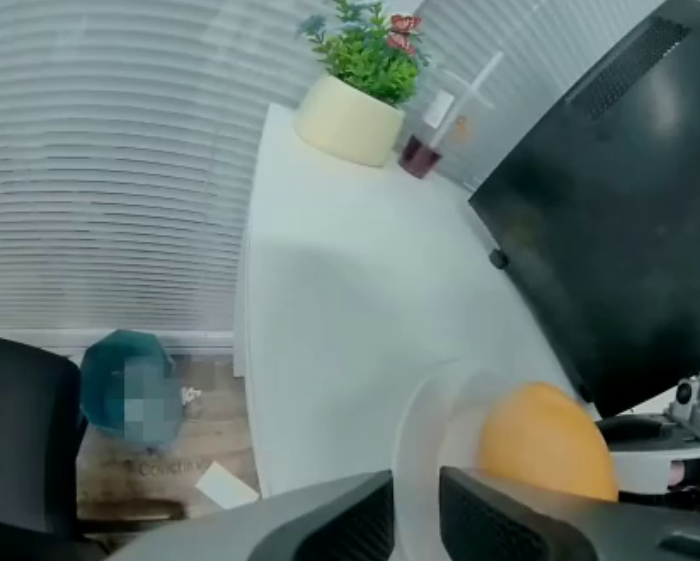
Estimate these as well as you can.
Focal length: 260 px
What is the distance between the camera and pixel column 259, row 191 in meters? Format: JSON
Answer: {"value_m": 0.20}
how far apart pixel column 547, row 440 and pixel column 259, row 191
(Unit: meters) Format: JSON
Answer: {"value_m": 0.24}
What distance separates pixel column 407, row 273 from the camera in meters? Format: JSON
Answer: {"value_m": 0.21}
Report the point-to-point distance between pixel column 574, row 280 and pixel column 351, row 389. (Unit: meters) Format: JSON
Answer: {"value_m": 0.25}
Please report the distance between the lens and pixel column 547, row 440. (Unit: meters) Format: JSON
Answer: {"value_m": 0.07}
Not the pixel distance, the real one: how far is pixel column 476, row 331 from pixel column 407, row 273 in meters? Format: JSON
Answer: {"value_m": 0.08}
